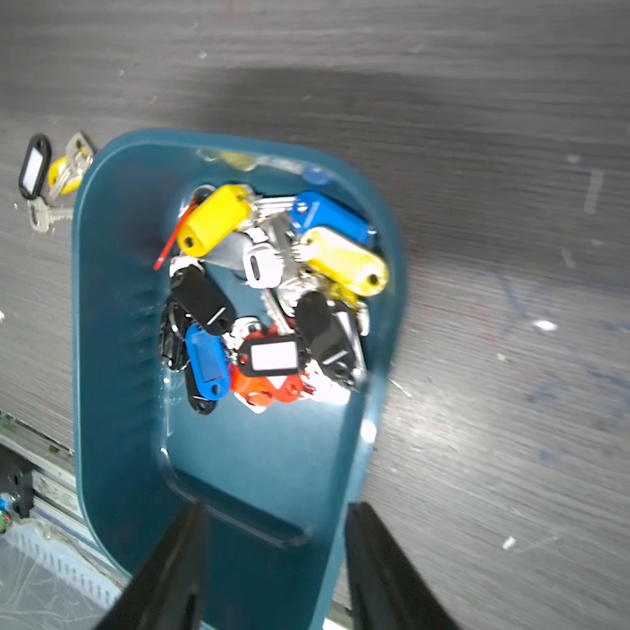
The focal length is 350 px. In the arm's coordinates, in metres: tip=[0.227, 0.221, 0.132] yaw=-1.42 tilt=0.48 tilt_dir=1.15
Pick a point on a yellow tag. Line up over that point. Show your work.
Yellow tag: pixel (334, 254)
Going straight down, the gripper lands at: (366, 379)
Offset right in the image ≈ -0.018 m
Offset up in the image ≈ 0.061 m
Image right, in the arm's axes = (cos(yaw), sin(yaw)) = (cos(-1.42), sin(-1.42)) = (0.150, -0.989)
Image up, in the arm's axes = (-sin(yaw), cos(yaw)) = (0.989, 0.150)
Move = offset right × image right + offset up × image up = -0.018 × (0.150, -0.989) + 0.061 × (0.989, 0.150) = (0.058, 0.027) m
Goal = tip + move = (0.227, 0.221) + (0.058, 0.027) = (0.285, 0.248) m
Distance to move = √(0.058² + 0.027²) = 0.064 m
Lined up to begin with (within 0.02 m)? 0.064 ≥ 0.02, so no
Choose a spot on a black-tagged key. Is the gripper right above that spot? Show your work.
Black-tagged key: pixel (197, 292)
Going straight down, the gripper lands at: (366, 379)
Offset right in the image ≈ -0.103 m
Offset up in the image ≈ 0.038 m
Image right, in the arm's axes = (cos(yaw), sin(yaw)) = (cos(-1.42), sin(-1.42)) = (0.150, -0.989)
Image up, in the arm's axes = (-sin(yaw), cos(yaw)) = (0.989, 0.150)
Move = offset right × image right + offset up × image up = -0.103 × (0.150, -0.989) + 0.038 × (0.989, 0.150) = (0.022, 0.108) m
Goal = tip + move = (0.227, 0.221) + (0.022, 0.108) = (0.249, 0.329) m
Distance to move = √(0.022² + 0.108²) = 0.110 m
Lined up (within 0.02 m)? 0.110 ≥ 0.02, so no
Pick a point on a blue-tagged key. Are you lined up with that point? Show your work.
Blue-tagged key: pixel (208, 357)
Going straight down, the gripper lands at: (366, 379)
Offset right in the image ≈ -0.098 m
Offset up in the image ≈ 0.000 m
Image right, in the arm's axes = (cos(yaw), sin(yaw)) = (cos(-1.42), sin(-1.42)) = (0.150, -0.989)
Image up, in the arm's axes = (-sin(yaw), cos(yaw)) = (0.989, 0.150)
Move = offset right × image right + offset up × image up = -0.098 × (0.150, -0.989) + 0.000 × (0.989, 0.150) = (-0.015, 0.097) m
Goal = tip + move = (0.227, 0.221) + (-0.015, 0.097) = (0.212, 0.318) m
Distance to move = √((-0.015)² + 0.097²) = 0.098 m
Lined up (within 0.02 m)? 0.098 ≥ 0.02, so no
